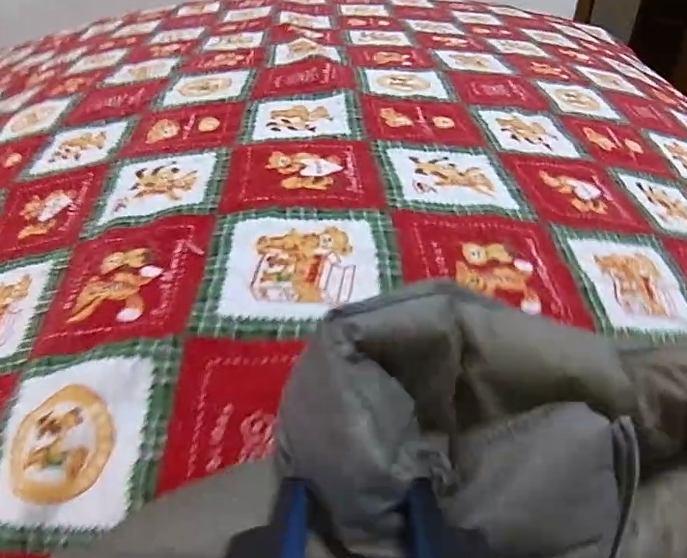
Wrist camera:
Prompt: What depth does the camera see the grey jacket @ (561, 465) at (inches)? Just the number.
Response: 4.3

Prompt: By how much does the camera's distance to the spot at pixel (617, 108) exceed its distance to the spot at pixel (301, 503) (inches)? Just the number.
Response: 13.6

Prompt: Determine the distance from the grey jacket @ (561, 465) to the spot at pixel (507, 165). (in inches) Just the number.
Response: 10.4

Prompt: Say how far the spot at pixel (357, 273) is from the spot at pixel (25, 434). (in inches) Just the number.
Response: 6.7

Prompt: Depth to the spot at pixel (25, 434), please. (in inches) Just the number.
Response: 6.5

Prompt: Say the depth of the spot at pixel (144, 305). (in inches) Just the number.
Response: 8.5

